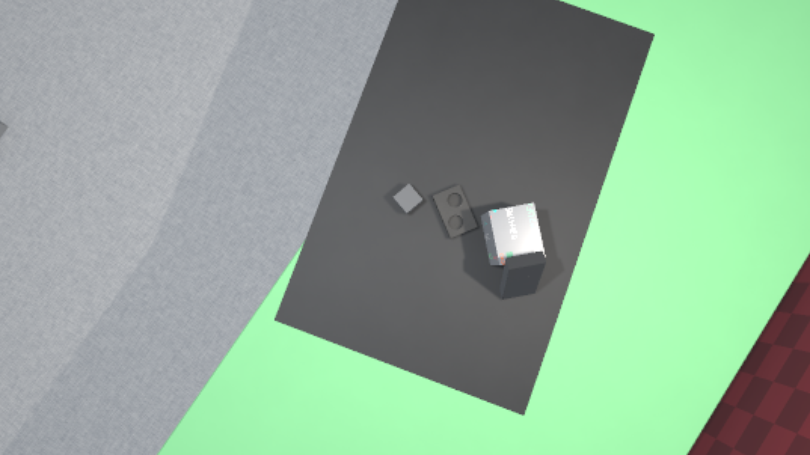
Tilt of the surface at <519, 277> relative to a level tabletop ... 70°
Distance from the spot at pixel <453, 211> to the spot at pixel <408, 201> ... 2.8 inches
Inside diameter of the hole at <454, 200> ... 0.9 inches
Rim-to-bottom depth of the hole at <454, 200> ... 0.4 inches
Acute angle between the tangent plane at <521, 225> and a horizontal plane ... 0°
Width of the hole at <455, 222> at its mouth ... 0.9 inches
